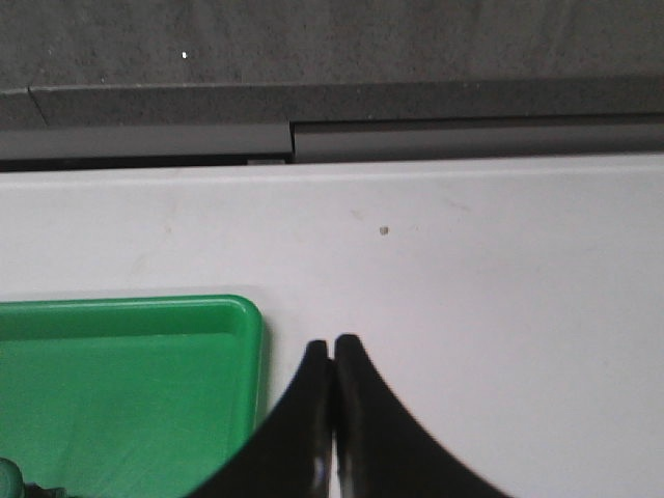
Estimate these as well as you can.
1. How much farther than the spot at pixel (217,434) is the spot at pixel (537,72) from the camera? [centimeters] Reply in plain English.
Something like 10.8 cm.
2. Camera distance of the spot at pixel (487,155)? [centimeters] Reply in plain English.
Roughly 53.7 cm.
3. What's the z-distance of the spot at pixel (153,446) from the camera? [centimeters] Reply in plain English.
Depth: 34.4 cm.
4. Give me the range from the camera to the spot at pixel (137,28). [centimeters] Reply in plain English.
It's roughly 52.3 cm from the lens.
